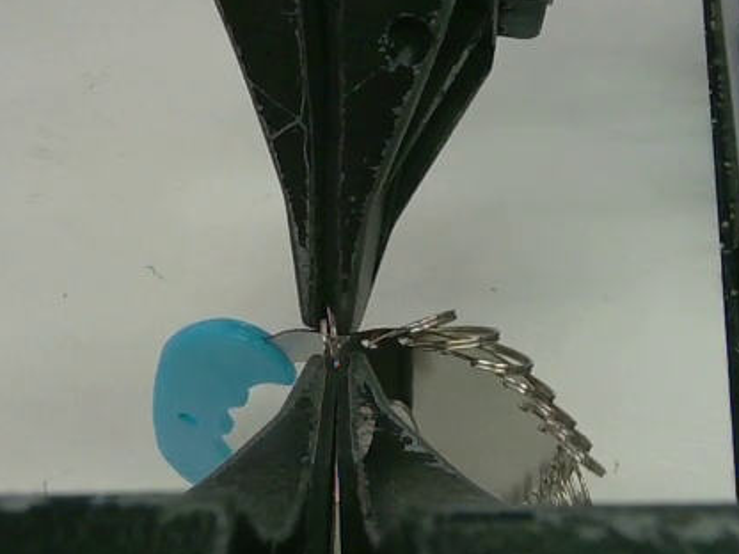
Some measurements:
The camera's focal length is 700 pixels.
estimated depth of point (x=405, y=183) (cm) = 16.9
depth to point (x=320, y=157) (cm) = 13.3
point (x=324, y=290) depth value (cm) = 15.6
distant one of point (x=581, y=254), point (x=105, y=13) = point (x=105, y=13)
Distance (point (x=405, y=183), point (x=105, y=13)) (cm) = 57.2
